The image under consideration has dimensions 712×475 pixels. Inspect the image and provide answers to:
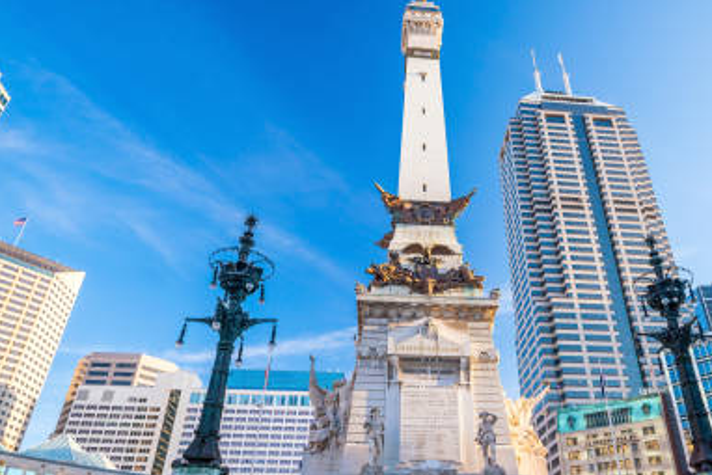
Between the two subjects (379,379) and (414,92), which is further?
(414,92)

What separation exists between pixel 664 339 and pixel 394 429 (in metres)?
12.9

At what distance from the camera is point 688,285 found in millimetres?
16432

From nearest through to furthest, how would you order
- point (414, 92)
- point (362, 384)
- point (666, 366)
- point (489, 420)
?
point (489, 420) < point (362, 384) < point (414, 92) < point (666, 366)

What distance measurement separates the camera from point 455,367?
25.2m

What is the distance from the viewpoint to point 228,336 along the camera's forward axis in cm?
1700

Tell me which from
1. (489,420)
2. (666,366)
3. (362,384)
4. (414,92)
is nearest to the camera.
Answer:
(489,420)

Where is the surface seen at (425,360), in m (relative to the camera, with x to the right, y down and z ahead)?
(3.77, 6.41, 25.44)

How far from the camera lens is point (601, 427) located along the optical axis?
6894 centimetres

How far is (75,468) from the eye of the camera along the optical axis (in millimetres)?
59320

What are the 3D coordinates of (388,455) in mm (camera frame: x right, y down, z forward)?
(1653, 10301, 22934)

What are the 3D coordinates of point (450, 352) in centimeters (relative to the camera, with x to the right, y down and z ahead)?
(503, 603, 2537)

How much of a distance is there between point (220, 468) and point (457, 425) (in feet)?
39.9

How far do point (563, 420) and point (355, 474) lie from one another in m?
62.9

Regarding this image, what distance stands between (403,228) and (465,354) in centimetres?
1087

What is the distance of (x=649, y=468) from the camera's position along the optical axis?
203 ft

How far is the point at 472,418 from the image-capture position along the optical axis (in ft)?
78.0

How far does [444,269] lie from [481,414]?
10.3 m

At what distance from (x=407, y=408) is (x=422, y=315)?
5404 mm

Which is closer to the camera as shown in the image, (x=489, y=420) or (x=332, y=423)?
(x=489, y=420)

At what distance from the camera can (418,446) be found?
22.9 metres

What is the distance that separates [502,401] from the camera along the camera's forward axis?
24.5m

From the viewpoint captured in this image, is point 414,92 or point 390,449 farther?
point 414,92
